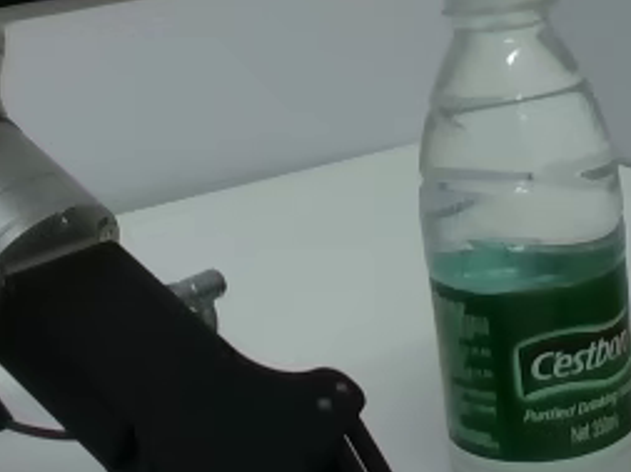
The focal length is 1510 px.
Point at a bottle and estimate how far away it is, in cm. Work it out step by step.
Location: (520, 168)
Edge pixels: (424, 243), (623, 228)
Apparent span = √((623 − 424)² + (243 − 228)²) = 200 px
Physical span ≈ 5.8 cm
Distance = focal length × physical span / apparent span = 1510 × 5.8 / 200 = 43.8 cm
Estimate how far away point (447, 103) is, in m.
0.431
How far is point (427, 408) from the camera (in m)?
0.564
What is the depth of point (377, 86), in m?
0.955
